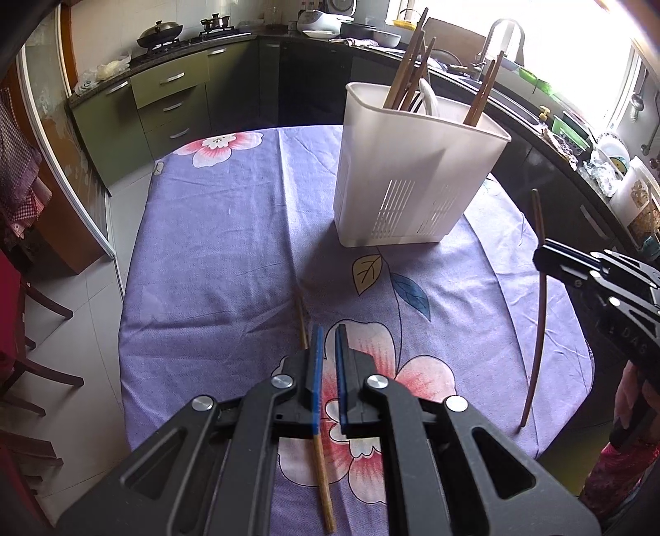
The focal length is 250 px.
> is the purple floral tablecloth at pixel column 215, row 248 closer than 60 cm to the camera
Yes.
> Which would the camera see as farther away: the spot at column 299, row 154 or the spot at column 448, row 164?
spot at column 299, row 154
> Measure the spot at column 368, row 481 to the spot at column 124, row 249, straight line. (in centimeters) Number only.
149.8
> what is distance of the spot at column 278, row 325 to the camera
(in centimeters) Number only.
22.1
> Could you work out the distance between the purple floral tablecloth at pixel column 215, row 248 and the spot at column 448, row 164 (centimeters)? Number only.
24.5
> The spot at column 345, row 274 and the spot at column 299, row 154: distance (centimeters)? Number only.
22.0
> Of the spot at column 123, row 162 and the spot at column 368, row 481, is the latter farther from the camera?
No.
